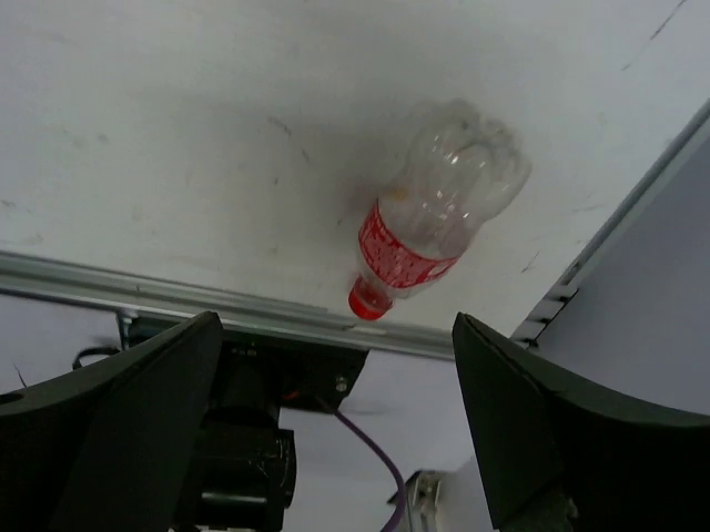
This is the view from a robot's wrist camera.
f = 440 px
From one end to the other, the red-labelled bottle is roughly 16 centimetres.
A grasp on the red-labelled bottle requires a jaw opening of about 6 centimetres.
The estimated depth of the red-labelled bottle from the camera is 22 centimetres.
